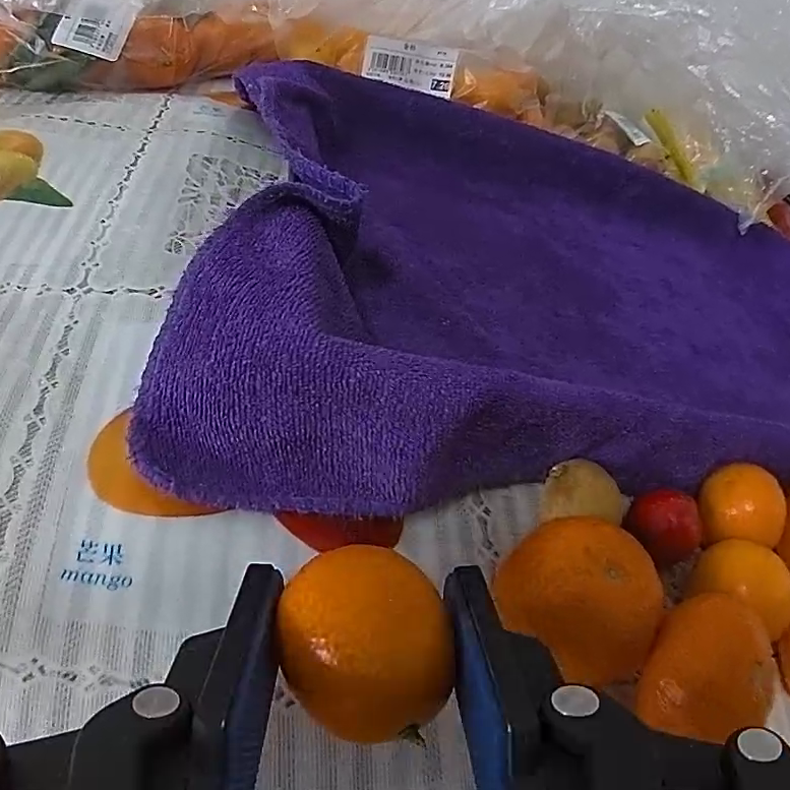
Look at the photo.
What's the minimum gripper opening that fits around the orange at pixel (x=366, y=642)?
2.8 cm

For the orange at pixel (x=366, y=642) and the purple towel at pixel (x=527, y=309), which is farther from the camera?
The purple towel

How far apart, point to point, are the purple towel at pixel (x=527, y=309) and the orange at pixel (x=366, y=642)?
17.4 cm

